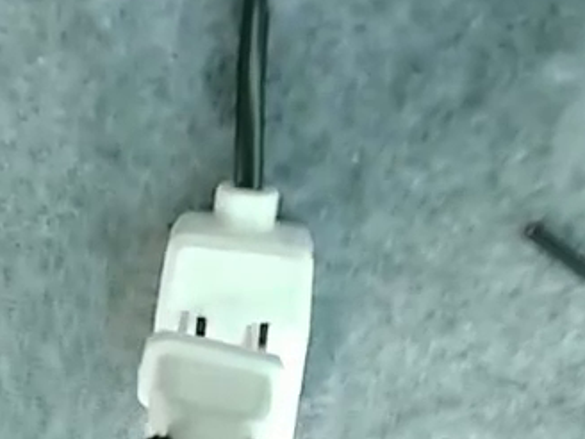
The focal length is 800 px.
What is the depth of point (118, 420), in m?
0.181
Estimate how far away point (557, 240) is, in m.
0.158
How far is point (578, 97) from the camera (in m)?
0.149
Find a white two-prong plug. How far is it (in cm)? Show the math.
Location: (225, 352)
Endpoints: (144, 350), (301, 375)
Apparent span = sqrt((301 - 144)^2 + (375 - 350)^2) = 159 px
True span ≈ 2.8 cm
Depth = focal length * true span / apparent span = 800 * 2.8 / 159 = 14.1 cm
